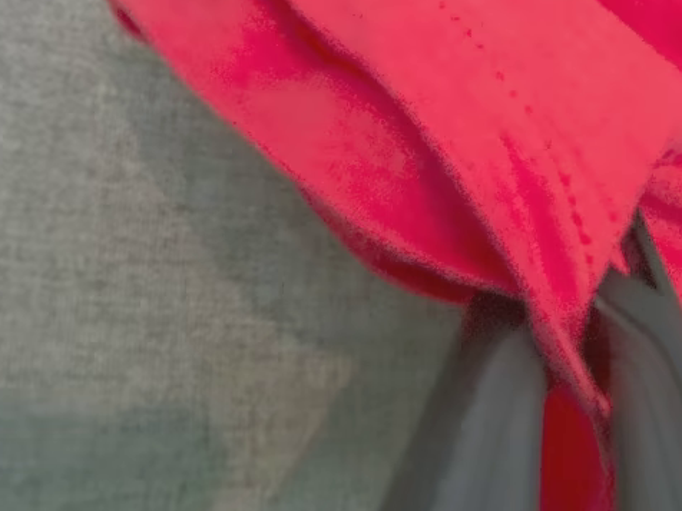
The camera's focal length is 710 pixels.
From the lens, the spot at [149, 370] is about 11.5 cm away.
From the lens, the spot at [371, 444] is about 12.3 cm away.
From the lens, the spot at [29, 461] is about 11.0 cm away.
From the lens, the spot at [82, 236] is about 11.4 cm away.
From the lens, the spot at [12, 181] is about 11.2 cm away.
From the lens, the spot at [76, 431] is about 11.2 cm away.
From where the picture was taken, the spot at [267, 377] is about 11.9 cm away.
